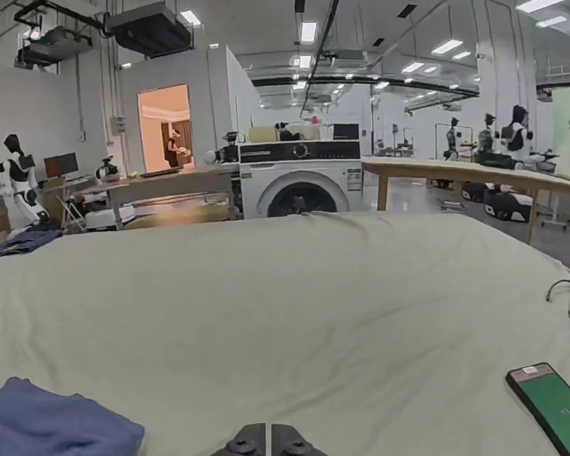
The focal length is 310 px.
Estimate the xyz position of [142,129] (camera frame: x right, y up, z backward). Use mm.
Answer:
(-2953, 2209, -6054)

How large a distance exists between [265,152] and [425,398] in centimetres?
133.1

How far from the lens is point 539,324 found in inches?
14.92

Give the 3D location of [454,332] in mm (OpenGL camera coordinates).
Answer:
(243, -137, -382)

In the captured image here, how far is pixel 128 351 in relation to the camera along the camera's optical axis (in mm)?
364

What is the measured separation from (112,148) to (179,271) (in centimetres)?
612.2

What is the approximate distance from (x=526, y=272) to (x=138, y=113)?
6.959 m

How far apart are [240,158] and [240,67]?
6.994 m

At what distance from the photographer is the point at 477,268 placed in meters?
0.599

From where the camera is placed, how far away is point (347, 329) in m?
0.408

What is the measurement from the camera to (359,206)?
1.534 metres

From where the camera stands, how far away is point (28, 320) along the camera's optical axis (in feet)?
1.451

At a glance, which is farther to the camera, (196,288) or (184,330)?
(196,288)

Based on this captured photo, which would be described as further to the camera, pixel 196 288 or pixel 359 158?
pixel 359 158

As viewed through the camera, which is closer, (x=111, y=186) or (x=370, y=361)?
(x=370, y=361)

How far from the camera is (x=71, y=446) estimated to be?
166 millimetres

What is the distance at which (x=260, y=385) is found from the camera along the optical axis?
1.001 feet

